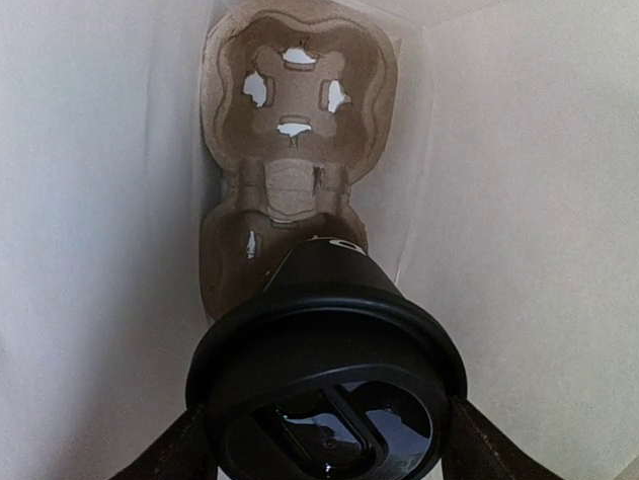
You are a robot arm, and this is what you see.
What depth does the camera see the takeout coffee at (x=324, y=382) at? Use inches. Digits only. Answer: 2.7
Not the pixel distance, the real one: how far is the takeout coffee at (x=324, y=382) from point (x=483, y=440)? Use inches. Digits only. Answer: 1.6
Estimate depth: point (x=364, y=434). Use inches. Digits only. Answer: 3.1
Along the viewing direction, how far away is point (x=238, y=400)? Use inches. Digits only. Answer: 2.8
